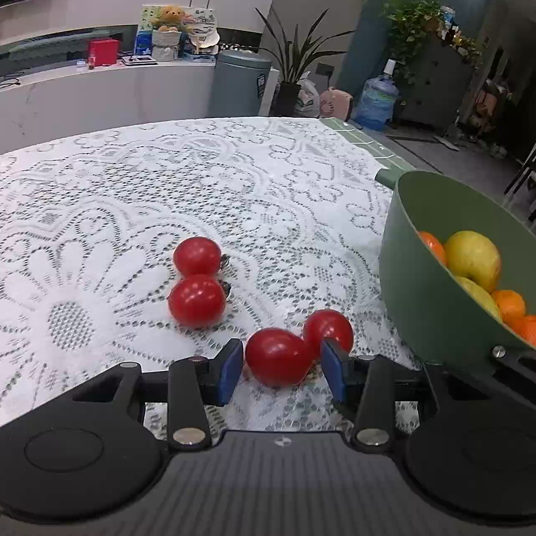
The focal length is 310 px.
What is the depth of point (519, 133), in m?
3.851
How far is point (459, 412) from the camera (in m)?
0.061
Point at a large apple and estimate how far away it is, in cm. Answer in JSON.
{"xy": [472, 256], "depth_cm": 22.7}
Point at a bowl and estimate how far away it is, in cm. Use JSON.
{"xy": [438, 319], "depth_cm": 15.6}
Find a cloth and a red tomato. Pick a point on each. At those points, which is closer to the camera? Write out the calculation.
Cloth: pixel (62, 235), depth ≈ 19.7 cm
Red tomato: pixel (197, 300), depth ≈ 16.6 cm
Comparison: 16.6 < 19.7
Closer: red tomato
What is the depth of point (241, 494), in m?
0.042
